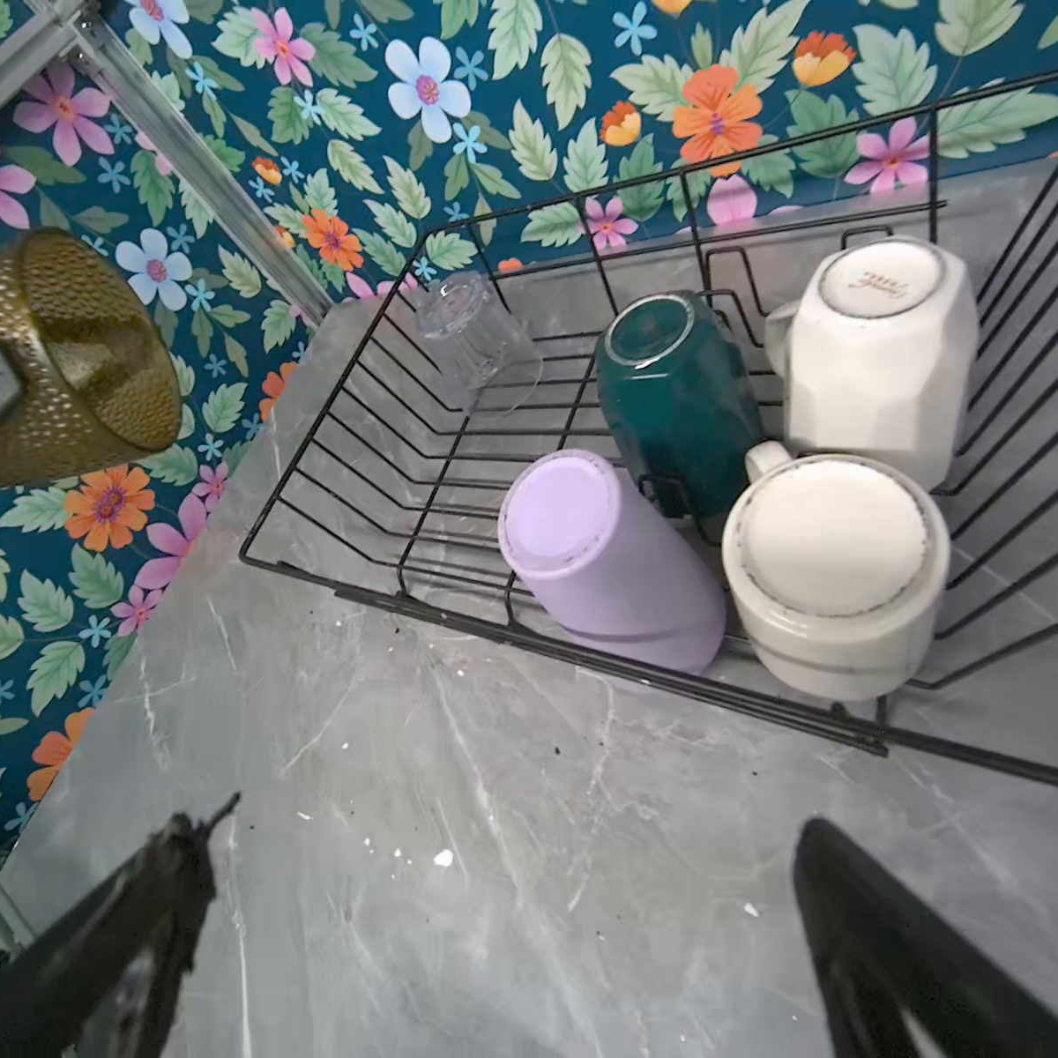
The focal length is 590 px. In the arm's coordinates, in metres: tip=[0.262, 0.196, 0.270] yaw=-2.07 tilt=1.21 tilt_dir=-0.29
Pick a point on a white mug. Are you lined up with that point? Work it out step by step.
White mug: pixel (833, 531)
Where the gripper would land if lowered straight down: (771, 965)
Offset right in the picture ≈ 0.080 m
Offset up in the picture ≈ 0.128 m
Picture right, in the arm's axes = (cos(yaw), sin(yaw)) = (cos(-2.07), sin(-2.07)) = (-0.479, -0.878)
Picture up, in the arm's axes = (-sin(yaw), cos(yaw)) = (0.878, -0.479)
Move = offset right × picture right + offset up × picture up = 0.080 × (-0.479, -0.878) + 0.128 × (0.878, -0.479) = (0.074, -0.132) m
Goal = tip + move = (0.262, 0.196) + (0.074, -0.132) = (0.336, 0.064) m
Distance to move = √(0.074² + (-0.132)²) = 0.151 m
Lined up (within 0.02 m)? 0.151 ≥ 0.02, so no
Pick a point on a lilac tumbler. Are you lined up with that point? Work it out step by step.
Lilac tumbler: pixel (592, 548)
Where the gripper would land if lowered straight down: (771, 965)
Offset right in the picture ≈ -0.007 m
Offset up in the picture ≈ 0.121 m
Picture right, in the arm's axes = (cos(yaw), sin(yaw)) = (cos(-2.07), sin(-2.07)) = (-0.479, -0.878)
Picture up, in the arm's axes = (-sin(yaw), cos(yaw)) = (0.878, -0.479)
Move = offset right × picture right + offset up × picture up = -0.007 × (-0.479, -0.878) + 0.121 × (0.878, -0.479) = (0.110, -0.052) m
Goal = tip + move = (0.262, 0.196) + (0.110, -0.052) = (0.372, 0.144) m
Distance to move = √(0.110² + (-0.052)²) = 0.122 m
Lined up (within 0.02 m)? 0.122 ≥ 0.02, so no
